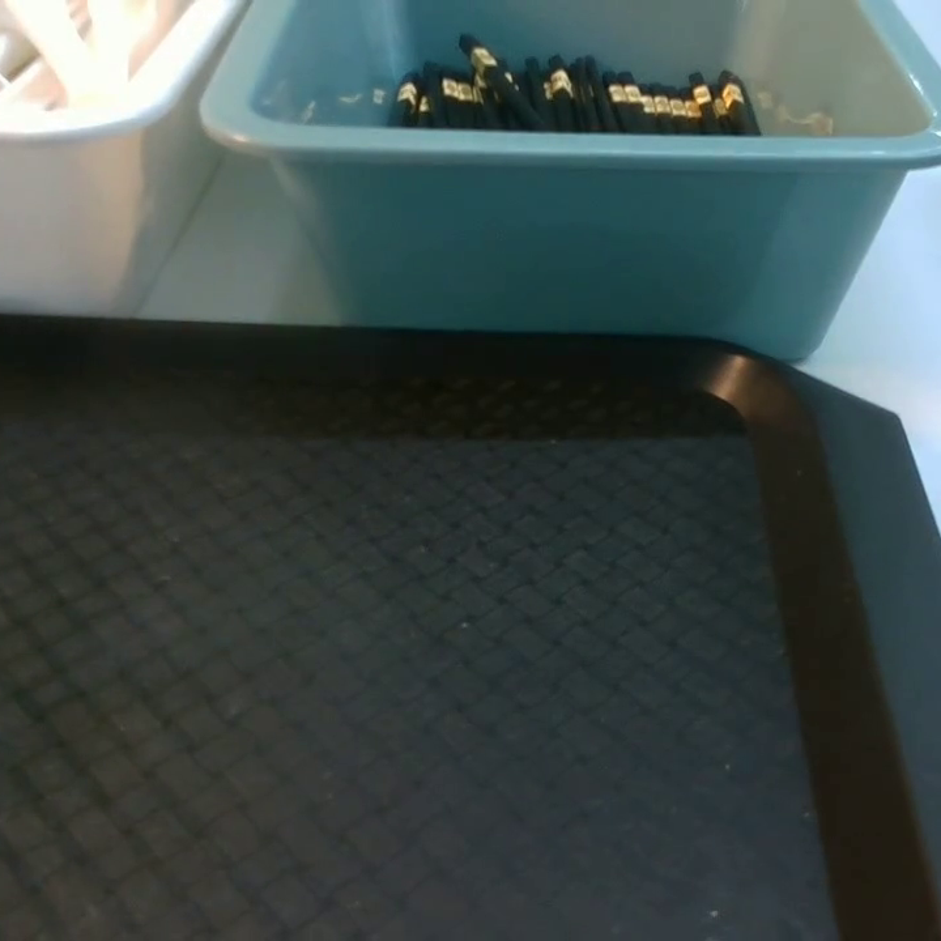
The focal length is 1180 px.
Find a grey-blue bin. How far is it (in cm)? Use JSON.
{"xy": [485, 230], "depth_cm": 37.5}
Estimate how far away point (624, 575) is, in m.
0.324
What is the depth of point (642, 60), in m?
0.603
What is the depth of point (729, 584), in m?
0.323
